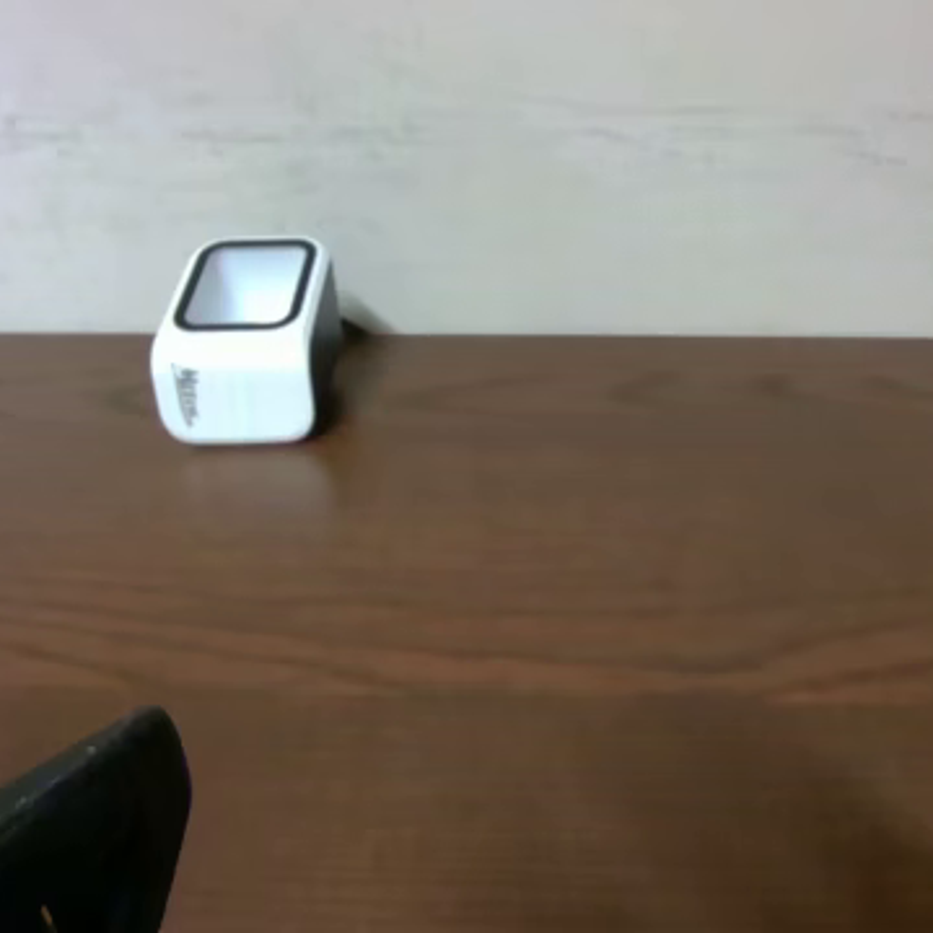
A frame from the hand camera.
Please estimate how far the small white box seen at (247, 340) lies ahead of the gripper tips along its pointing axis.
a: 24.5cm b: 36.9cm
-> b
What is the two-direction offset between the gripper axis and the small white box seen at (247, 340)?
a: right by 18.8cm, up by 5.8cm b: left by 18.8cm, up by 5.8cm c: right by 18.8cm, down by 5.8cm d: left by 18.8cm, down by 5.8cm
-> d
